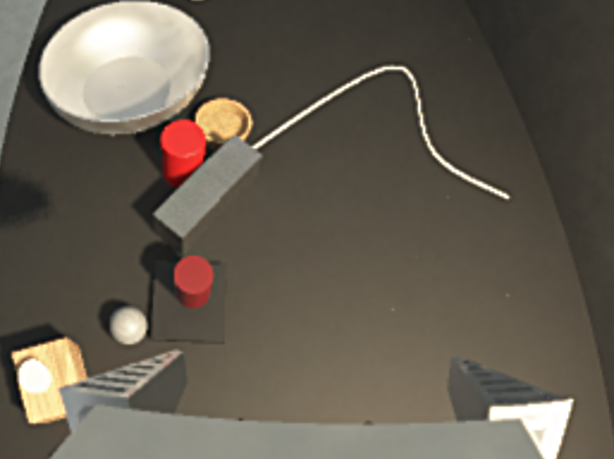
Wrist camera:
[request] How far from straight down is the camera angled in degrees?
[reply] 28
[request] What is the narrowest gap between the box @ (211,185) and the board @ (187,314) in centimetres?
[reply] 1
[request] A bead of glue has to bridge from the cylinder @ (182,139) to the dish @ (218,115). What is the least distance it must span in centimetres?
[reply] 2
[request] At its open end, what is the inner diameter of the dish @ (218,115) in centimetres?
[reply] 7
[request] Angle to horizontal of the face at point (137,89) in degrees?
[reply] 0
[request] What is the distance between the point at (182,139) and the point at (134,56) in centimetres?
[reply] 24
